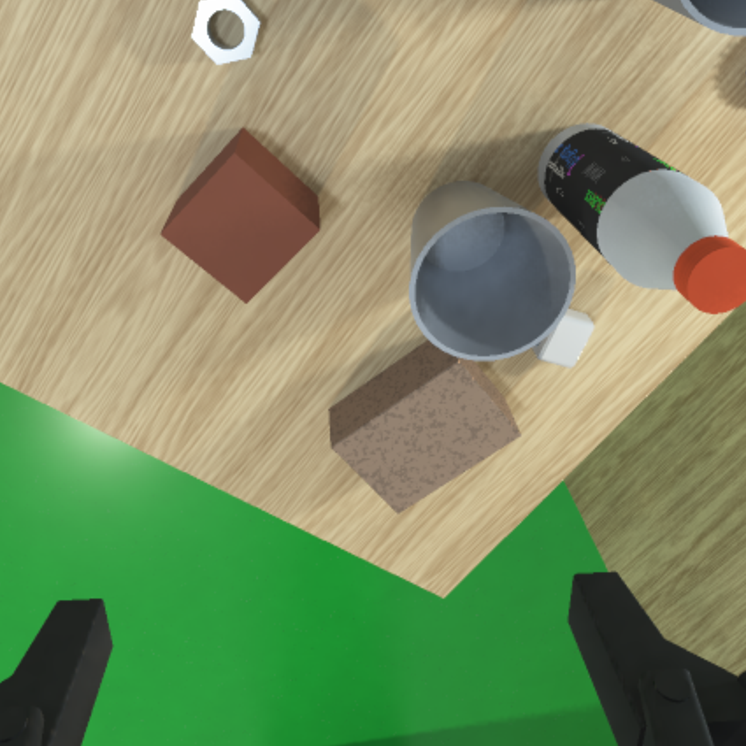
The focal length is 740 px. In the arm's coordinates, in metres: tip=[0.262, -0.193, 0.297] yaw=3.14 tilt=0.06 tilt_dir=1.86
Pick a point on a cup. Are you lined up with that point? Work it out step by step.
Cup: at (487, 272)
Spot straight below the gripper: (313, 133)
Offset right in the image: about 0.106 m
Offset up in the image: about -0.087 m
Image right, in the arm's axes = (cos(yaw), sin(yaw)) = (cos(3.14), sin(3.14)) = (-1.000, 0.002)
Image up, in the arm's axes = (-sin(yaw), cos(yaw)) = (-0.002, -1.000)
Move = offset right * image right + offset up * image up = 0.106 * (-1.000, 0.002) + (-0.087) * (-0.002, -1.000) = (-0.106, 0.087) m
Target = tip + move = (0.262, -0.193) + (-0.106, 0.087) = (0.156, -0.106) m
Distance to move = sqrt((-0.106)^2 + 0.087^2) = 0.137 m
Lined up (within 0.02 m)? 0.137 >= 0.02, so no
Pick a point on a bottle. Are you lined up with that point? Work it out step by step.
Bottle: at (646, 218)
Spot straight below the gripper: (313, 133)
Offset right in the image: about 0.147 m
Offset up in the image: about -0.012 m
Image right, in the arm's axes = (cos(yaw), sin(yaw)) = (cos(3.14), sin(3.14)) = (-1.000, 0.002)
Image up, in the arm's axes = (-sin(yaw), cos(yaw)) = (-0.002, -1.000)
Move = offset right * image right + offset up * image up = 0.147 * (-1.000, 0.002) + (-0.012) * (-0.002, -1.000) = (-0.147, 0.012) m
Target = tip + move = (0.262, -0.193) + (-0.147, 0.012) = (0.115, -0.181) m
Distance to move = sqrt((-0.147)^2 + 0.012^2) = 0.147 m
Lined up (within 0.02 m)? 0.147 >= 0.02, so no
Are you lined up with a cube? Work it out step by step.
Cube: at (243, 216)
Spot straight below the gripper: (313, 133)
Offset right in the image: about -0.039 m
Offset up in the image: about -0.029 m
Image right, in the arm's axes = (cos(yaw), sin(yaw)) = (cos(3.14), sin(3.14)) = (-1.000, 0.002)
Image up, in the arm's axes = (-sin(yaw), cos(yaw)) = (-0.002, -1.000)
Move = offset right * image right + offset up * image up = -0.039 * (-1.000, 0.002) + (-0.029) * (-0.002, -1.000) = (0.039, 0.029) m
Target = tip + move = (0.262, -0.193) + (0.039, 0.029) = (0.301, -0.164) m
Distance to move = sqrt(0.039^2 + 0.029^2) = 0.049 m
Lined up (within 0.02 m)? 0.049 >= 0.02, so no
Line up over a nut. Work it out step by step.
Nut: at (211, 43)
Spot straight below the gripper: (313, 133)
Offset right in the image: about -0.052 m
Offset up in the image: about 0.054 m
Image right, in the arm's axes = (cos(yaw), sin(yaw)) = (cos(3.14), sin(3.14)) = (-1.000, 0.002)
Image up, in the arm's axes = (-sin(yaw), cos(yaw)) = (-0.002, -1.000)
Move = offset right * image right + offset up * image up = -0.052 * (-1.000, 0.002) + 0.054 * (-0.002, -1.000) = (0.052, -0.054) m
Target = tip + move = (0.262, -0.193) + (0.052, -0.054) = (0.314, -0.247) m
Distance to move = sqrt(0.052^2 + (-0.054)^2) = 0.075 m
Already lined up (within 0.02 m)? 0.075 >= 0.02, so no
